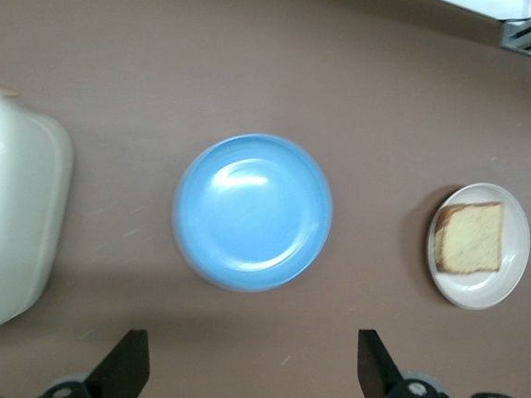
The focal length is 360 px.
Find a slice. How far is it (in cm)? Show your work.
Position in the image: (468, 230)
Opposite edges: (468, 204), (468, 273)
Size in the image = 273 - 204 = 69 px
True size ≈ 10.7 cm
Distance from the camera = focal length × true size / size in the image = 360 × 10.7 / 69 = 55.8 cm
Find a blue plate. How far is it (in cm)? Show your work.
Position in the image: (252, 208)
Opposite edges: (252, 134), (252, 290)
Size in the image = 290 - 134 = 156 px
True size ≈ 20.2 cm
Distance from the camera = focal length × true size / size in the image = 360 × 20.2 / 156 = 46.6 cm
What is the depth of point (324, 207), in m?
0.485
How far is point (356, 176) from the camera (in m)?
0.524
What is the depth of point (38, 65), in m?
0.405
